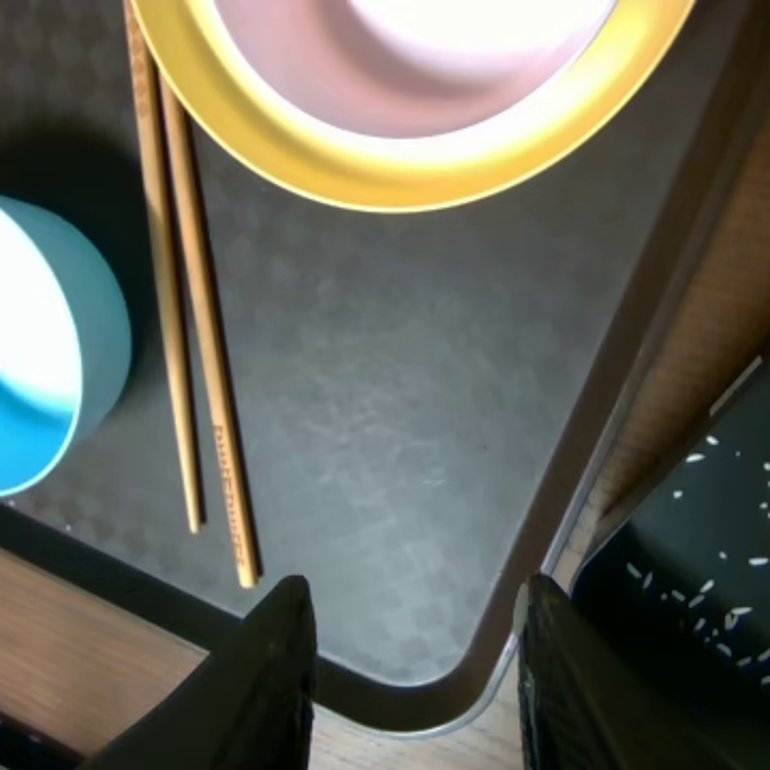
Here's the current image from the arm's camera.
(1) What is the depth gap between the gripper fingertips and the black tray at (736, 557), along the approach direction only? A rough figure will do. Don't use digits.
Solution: one hundred twenty-five millimetres
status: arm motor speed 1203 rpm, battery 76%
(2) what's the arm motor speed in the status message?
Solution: the arm motor speed is 1203 rpm.
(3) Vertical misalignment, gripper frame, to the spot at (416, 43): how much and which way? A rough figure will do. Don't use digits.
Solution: up seventy-eight millimetres
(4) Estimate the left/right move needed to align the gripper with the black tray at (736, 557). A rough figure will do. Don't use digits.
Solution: right one hundred fifteen millimetres
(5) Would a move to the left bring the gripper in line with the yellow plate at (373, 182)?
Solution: yes
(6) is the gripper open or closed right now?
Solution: it's open
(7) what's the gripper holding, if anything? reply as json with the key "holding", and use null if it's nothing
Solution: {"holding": null}
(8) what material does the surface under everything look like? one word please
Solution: wood
